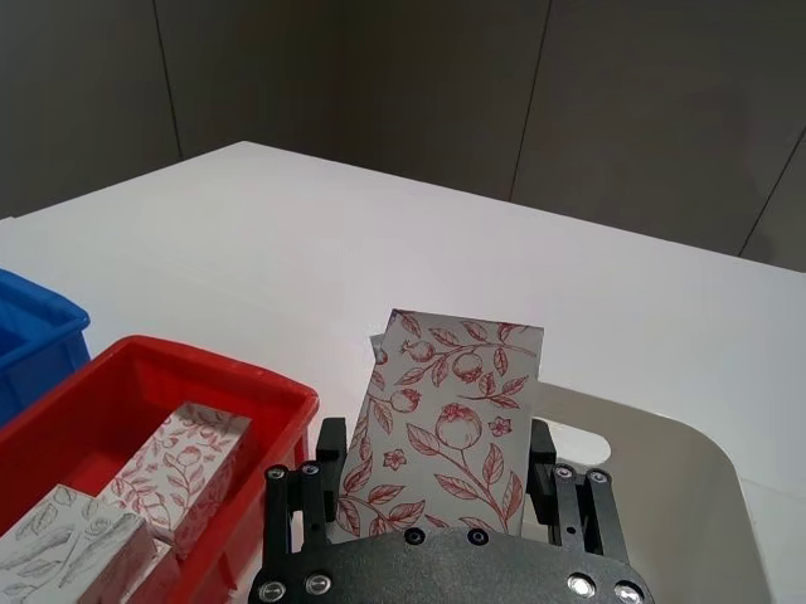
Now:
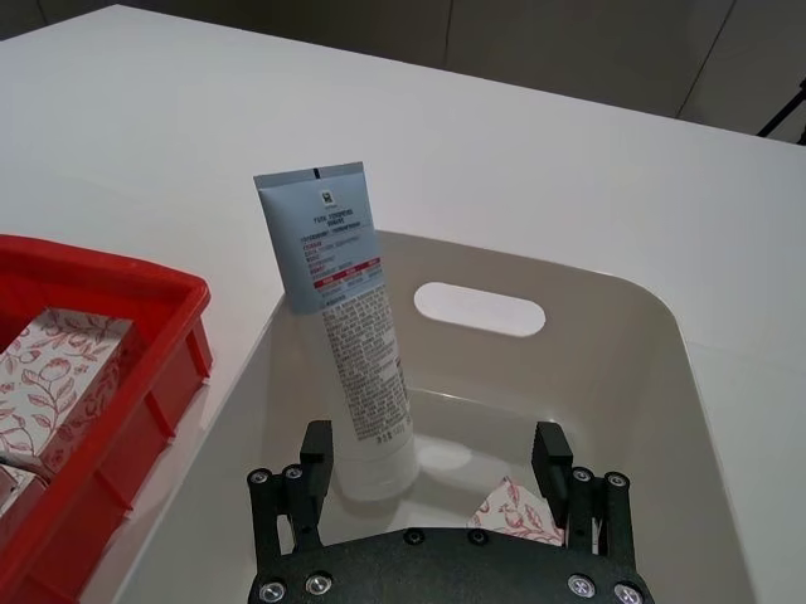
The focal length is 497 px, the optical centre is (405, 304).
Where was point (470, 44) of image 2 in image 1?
[535, 168]
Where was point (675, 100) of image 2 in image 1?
[739, 227]
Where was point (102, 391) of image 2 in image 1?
[221, 479]
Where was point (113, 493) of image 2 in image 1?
[227, 573]
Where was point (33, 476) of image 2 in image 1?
[169, 547]
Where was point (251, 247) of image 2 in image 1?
[341, 357]
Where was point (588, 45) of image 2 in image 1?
[649, 174]
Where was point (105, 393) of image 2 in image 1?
[223, 480]
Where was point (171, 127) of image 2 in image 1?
[280, 246]
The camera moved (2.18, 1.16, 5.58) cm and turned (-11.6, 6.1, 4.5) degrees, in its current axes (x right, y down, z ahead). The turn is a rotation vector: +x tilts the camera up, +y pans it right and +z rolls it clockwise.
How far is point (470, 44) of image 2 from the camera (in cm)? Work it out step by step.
In image 1: (535, 168)
Lens distortion: small
Corrected for the turn = (535, 168) rotated by (11.6, -6.1, -4.5) degrees = (472, 48)
Parallax in y = 48 - 44 = 4 px, too small to triangulate
Depth ≈ 343.1 cm
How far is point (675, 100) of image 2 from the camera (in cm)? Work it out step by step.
In image 1: (739, 227)
Lens distortion: small
Corrected for the turn = (739, 227) rotated by (11.6, -6.1, -4.5) degrees = (673, 103)
Parallax in y = 103 - 100 = 3 px, too small to triangulate
Depth ≈ 328.8 cm
